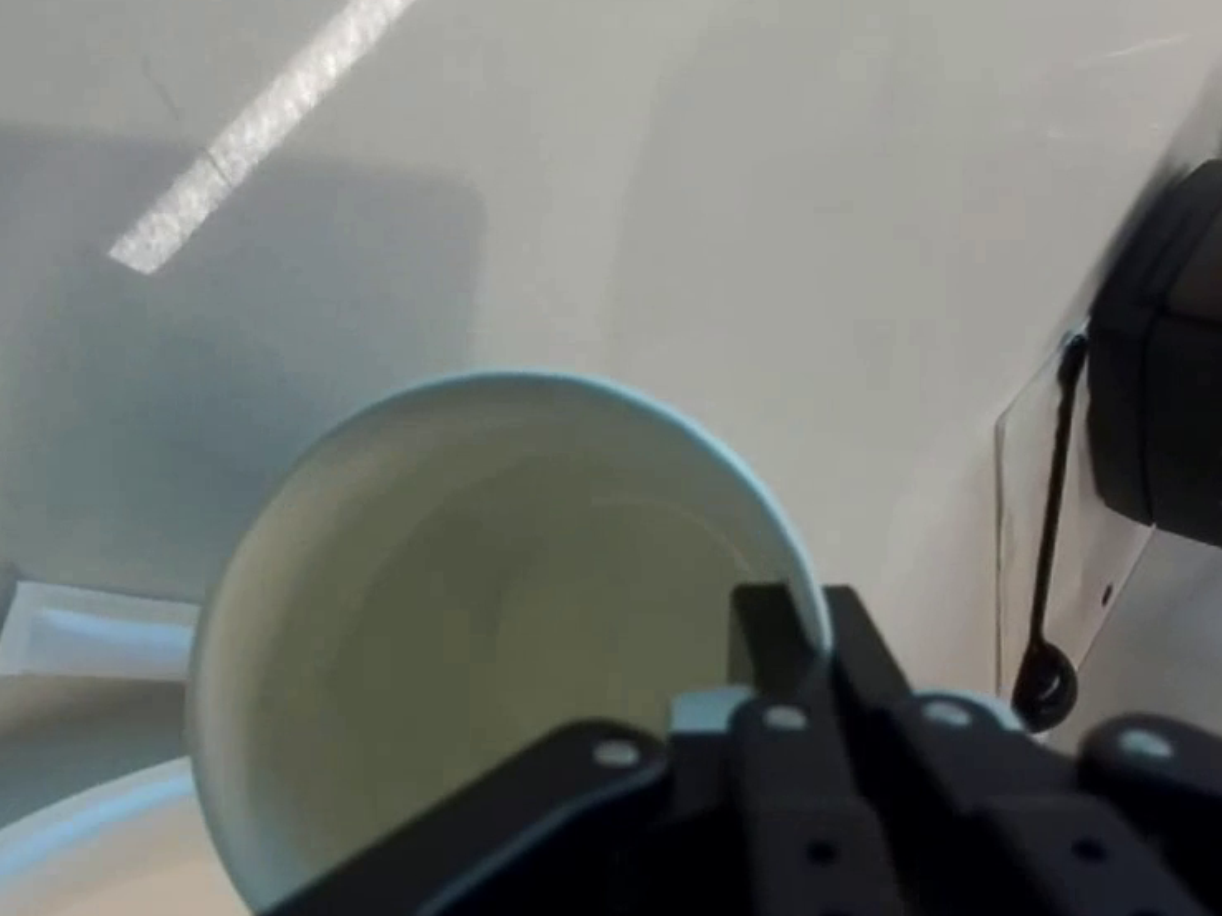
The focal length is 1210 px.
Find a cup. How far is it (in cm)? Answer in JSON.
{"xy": [498, 553], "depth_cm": 19.7}
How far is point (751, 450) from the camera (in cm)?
33.2
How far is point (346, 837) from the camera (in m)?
0.187
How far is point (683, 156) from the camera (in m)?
0.274
